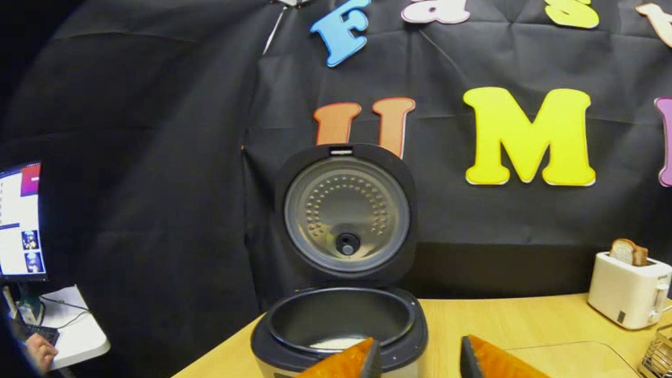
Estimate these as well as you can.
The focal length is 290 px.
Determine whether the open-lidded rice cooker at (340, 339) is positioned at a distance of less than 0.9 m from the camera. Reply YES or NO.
YES
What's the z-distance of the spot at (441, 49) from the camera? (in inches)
27.5 in
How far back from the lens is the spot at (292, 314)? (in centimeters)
36.3 cm
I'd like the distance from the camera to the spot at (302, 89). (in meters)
0.943 m
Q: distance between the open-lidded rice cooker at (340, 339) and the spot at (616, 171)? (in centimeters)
74.5 cm
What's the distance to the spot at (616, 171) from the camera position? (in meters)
0.432 m
